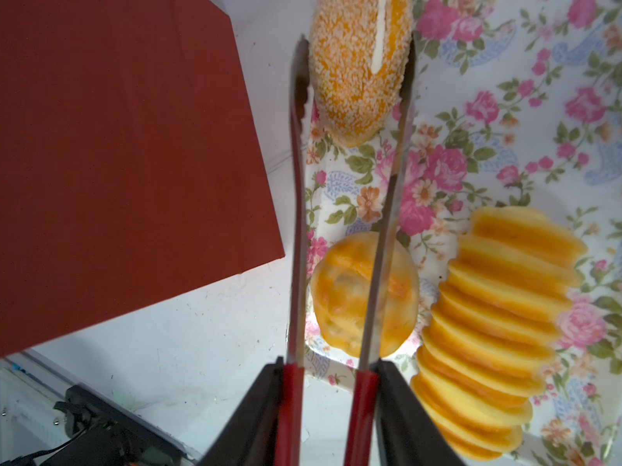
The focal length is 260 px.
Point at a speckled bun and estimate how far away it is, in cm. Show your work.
Pixel: (358, 72)
Edge pixels: (310, 73), (404, 73)
Size in the image = 404 - 310 = 94 px
True size: about 5.6 cm
Depth = focal length * true size / size in the image = 260 * 5.6 / 94 = 15.5 cm
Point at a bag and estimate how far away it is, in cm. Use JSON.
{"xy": [98, 161], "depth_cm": 10.9}
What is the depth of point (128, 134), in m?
0.124
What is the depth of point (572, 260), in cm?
13.7
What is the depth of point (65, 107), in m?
0.102
